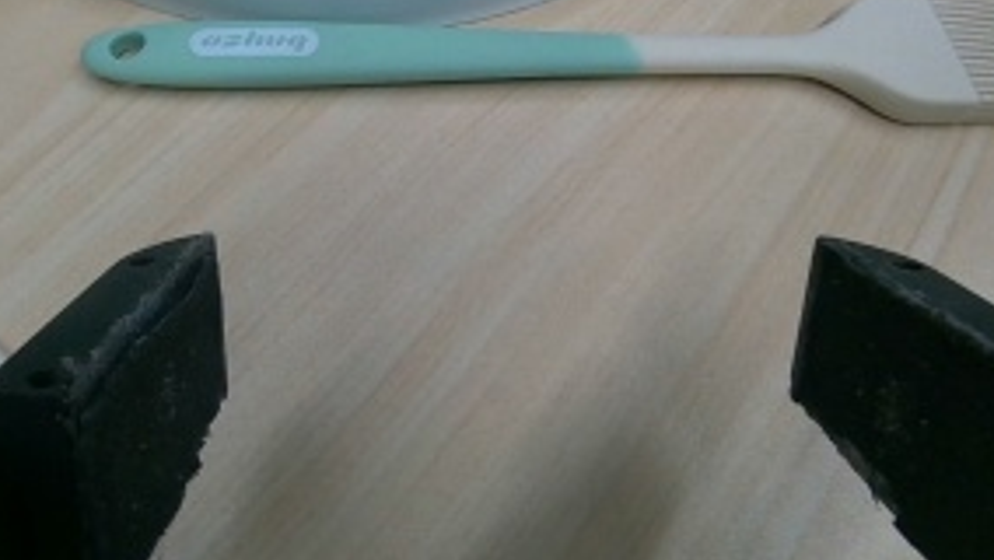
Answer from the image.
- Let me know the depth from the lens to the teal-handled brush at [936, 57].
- Roughly 15.5 cm from the viewpoint.
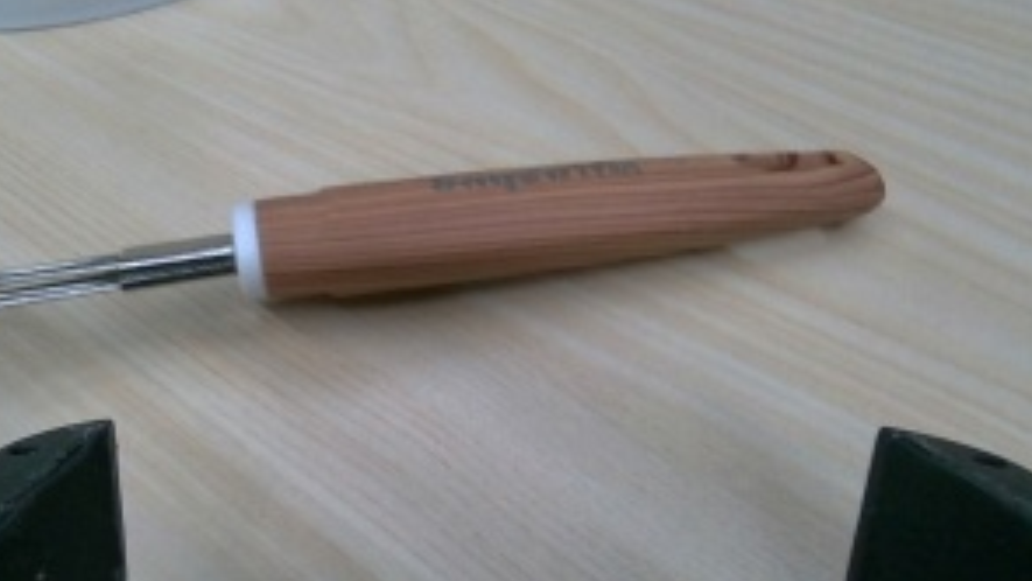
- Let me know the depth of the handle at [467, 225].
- Roughly 13.3 cm from the viewpoint.
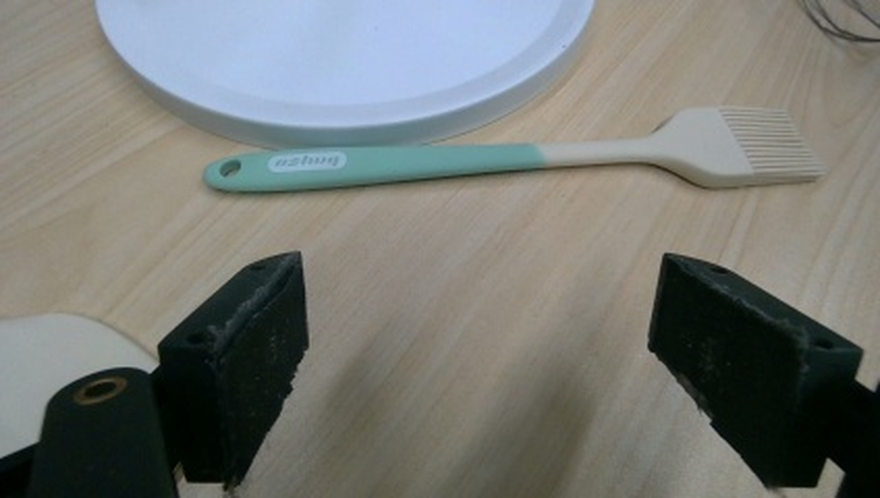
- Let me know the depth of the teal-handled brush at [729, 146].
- Roughly 15.0 cm from the viewpoint.
